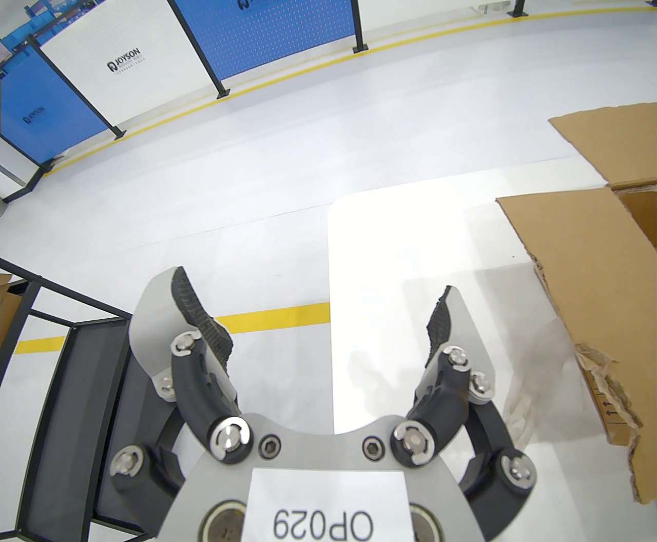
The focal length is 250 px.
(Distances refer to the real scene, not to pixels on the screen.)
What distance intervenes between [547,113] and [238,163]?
1.959 m

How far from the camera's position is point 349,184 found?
1.400 meters

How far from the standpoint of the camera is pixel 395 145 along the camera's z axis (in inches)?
57.32

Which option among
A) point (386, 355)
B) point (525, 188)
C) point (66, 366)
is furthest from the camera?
point (66, 366)

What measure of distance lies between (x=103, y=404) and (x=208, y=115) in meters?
2.441

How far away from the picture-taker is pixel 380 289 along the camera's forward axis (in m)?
0.387

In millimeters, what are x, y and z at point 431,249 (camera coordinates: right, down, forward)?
(184, -45, 399)

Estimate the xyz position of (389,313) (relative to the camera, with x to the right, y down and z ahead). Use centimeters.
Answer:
(10.5, 5.4, 36.6)

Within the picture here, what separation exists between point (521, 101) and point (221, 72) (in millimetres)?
2458

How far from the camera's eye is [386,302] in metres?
0.375

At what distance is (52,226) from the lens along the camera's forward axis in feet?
6.668

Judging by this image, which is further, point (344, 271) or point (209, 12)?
point (209, 12)

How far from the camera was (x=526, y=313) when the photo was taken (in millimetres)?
322

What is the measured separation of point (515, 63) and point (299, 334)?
7.688 feet

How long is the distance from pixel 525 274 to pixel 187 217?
5.771ft

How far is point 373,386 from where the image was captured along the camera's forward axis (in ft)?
1.062

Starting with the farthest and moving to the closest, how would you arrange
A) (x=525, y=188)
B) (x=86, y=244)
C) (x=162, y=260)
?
(x=86, y=244), (x=162, y=260), (x=525, y=188)

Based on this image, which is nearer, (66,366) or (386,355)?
(386,355)

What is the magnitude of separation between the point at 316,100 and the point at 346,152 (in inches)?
28.95

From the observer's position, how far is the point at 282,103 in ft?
6.541

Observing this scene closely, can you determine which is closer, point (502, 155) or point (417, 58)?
point (502, 155)

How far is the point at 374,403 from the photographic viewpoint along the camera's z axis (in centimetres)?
31.2

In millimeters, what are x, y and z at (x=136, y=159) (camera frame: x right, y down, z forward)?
(-1673, -1079, 2164)
